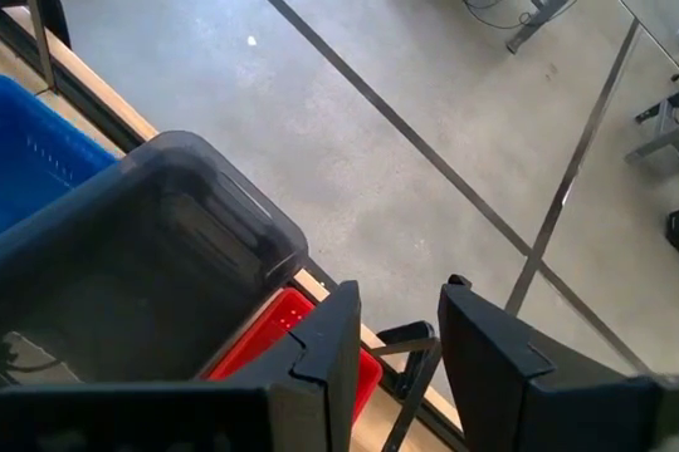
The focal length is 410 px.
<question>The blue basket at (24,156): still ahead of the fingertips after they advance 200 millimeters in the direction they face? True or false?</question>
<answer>True.</answer>
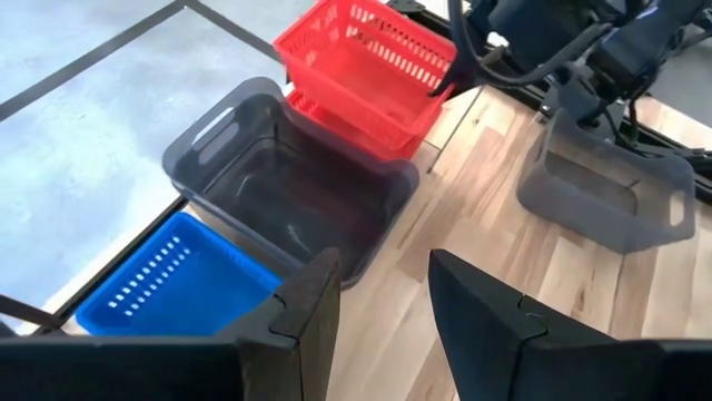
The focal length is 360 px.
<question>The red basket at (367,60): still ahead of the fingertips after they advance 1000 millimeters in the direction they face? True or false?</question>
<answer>False.</answer>
